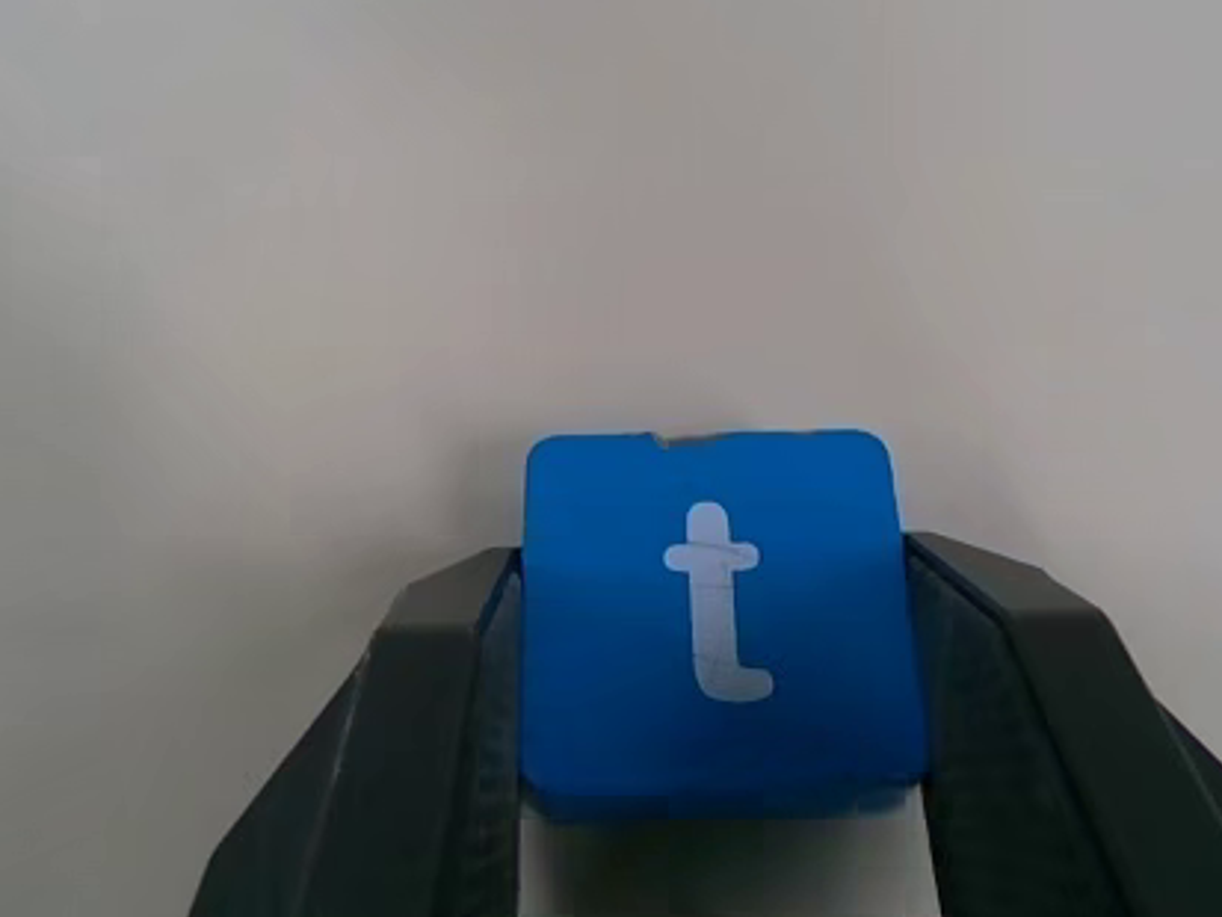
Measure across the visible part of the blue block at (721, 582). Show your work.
True size ~ 3.1 cm
Edge pixels: (720, 440), (725, 815)
Apparent size = sqrt((725 - 720)**2 + (815 - 440)**2) = 375 px
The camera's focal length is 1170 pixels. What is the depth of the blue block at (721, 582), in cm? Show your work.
Depth = focal length * true size / apparent size = 1170 * 3.1 / 375 = 9.7 cm
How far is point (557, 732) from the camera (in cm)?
8.8
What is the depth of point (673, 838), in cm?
10.3
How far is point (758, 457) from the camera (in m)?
0.099
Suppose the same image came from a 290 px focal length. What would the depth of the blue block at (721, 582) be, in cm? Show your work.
Depth = focal length * true size / apparent size = 290 * 3.1 / 375 = 2.4 cm
